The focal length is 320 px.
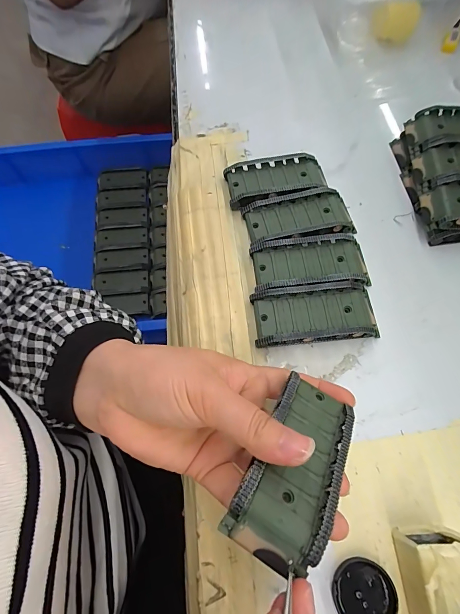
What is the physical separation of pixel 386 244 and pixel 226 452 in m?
0.229

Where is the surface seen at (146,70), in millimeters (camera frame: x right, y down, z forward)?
(-164, -464, 634)

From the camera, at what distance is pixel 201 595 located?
0.195m

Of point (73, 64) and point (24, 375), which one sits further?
point (73, 64)

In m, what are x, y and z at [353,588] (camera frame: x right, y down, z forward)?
(0.074, 0.169, 0.194)

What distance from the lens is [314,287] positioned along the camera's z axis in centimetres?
25.6

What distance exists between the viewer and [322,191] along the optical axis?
29.5 cm

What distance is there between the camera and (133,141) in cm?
57.9

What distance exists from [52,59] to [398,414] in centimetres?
84.9

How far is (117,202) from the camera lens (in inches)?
23.40

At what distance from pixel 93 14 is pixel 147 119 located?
0.221 m

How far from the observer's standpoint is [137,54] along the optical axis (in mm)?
616

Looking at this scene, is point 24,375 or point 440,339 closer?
point 24,375

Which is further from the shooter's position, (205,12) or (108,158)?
(108,158)

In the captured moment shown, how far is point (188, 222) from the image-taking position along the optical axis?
30.0cm

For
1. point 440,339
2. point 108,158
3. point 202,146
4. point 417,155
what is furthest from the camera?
point 108,158

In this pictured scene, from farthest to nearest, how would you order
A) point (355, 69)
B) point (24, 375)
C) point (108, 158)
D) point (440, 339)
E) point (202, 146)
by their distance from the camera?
point (108, 158)
point (355, 69)
point (202, 146)
point (440, 339)
point (24, 375)

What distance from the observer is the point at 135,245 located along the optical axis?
55.7cm

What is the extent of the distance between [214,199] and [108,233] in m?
0.330

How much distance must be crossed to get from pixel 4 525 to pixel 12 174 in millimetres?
648

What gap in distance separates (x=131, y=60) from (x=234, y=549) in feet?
2.554

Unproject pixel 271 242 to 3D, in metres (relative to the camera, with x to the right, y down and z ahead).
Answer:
(0.035, -0.055, 0.275)

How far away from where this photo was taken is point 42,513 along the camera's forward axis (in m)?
0.165
